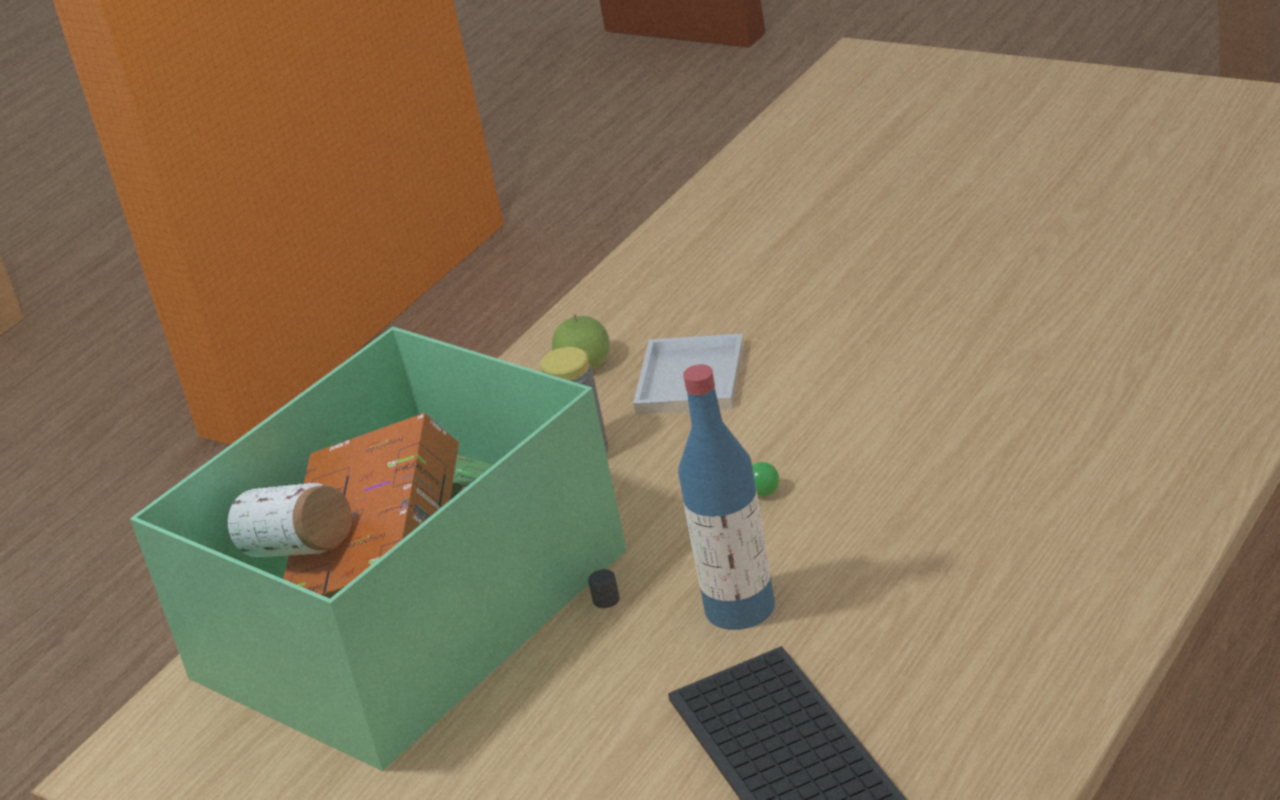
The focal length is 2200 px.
I'd like the distance from the camera to the ball at (765, 478). (Unit: m) Round it. Tell me briefly. Roughly 2.5m from the viewpoint.
Compare the depth of the bottle at (723, 513) and the tray at (671, 363). Which is farther? Answer in a sentence. The tray is the more distant one.
Depth estimate for the jar at (290, 520), please. (Unit: m) Round it. Tell me briefly. Roughly 2.3m from the viewpoint.
Between the bottle at (723, 513) and the tray at (671, 363), what's the distance (m)? Round it. Tell me briefly. Around 0.6m, point to point.
camera to pixel (978, 273) distance pls
(Unit: m) Round it. Tell me briefly. 2.8m or so.
